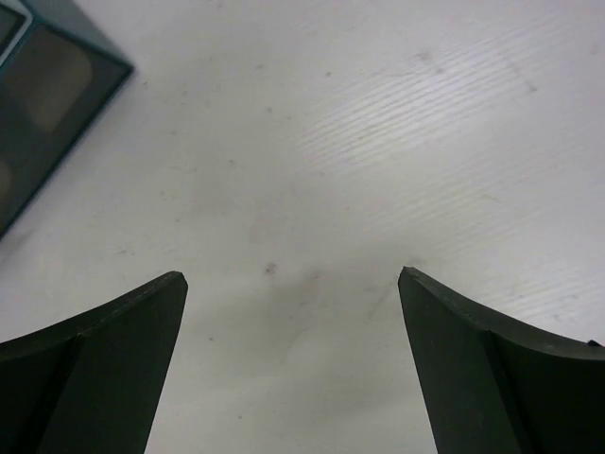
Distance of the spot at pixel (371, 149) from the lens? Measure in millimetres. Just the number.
243
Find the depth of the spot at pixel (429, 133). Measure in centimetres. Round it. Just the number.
24
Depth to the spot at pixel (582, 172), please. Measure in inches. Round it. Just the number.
9
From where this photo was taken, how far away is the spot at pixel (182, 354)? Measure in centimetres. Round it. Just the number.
28
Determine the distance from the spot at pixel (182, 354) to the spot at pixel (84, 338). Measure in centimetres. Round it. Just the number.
22
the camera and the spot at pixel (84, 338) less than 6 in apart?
yep
